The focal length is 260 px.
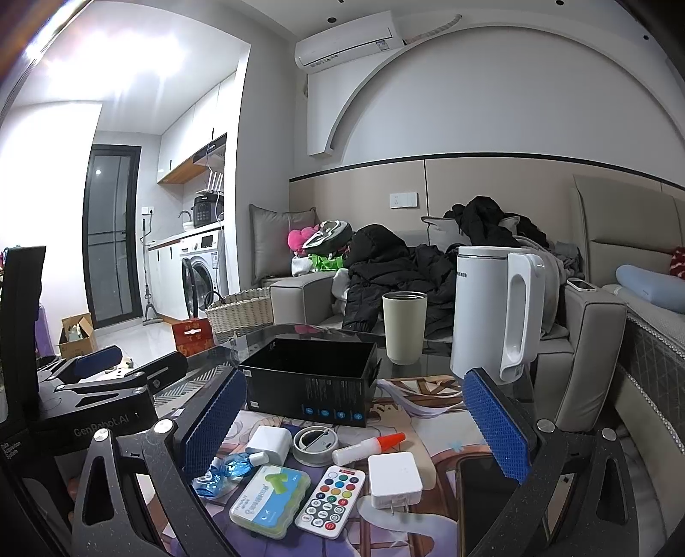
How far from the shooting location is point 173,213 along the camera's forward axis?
2588mm

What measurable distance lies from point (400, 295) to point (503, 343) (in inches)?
8.70

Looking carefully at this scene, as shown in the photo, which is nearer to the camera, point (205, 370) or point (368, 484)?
point (368, 484)

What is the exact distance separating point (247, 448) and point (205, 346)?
1.457 m

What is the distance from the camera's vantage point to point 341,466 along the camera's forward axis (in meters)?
0.229

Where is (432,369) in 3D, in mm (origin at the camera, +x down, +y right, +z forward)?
(132, 143, 458)

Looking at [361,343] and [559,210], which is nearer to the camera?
[361,343]

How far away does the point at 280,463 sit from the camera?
22.9 cm

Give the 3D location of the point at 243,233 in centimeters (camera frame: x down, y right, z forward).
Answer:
(-40.2, -70.0, 151.4)

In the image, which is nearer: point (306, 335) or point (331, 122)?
point (306, 335)

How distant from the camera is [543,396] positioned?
66.2 centimetres

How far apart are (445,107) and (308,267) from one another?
1.337 metres

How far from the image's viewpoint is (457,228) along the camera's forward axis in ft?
3.618

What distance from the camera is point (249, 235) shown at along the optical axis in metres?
1.560

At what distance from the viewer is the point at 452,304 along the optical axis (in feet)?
2.815

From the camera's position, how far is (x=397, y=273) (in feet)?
3.660

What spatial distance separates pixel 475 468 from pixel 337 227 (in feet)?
4.800
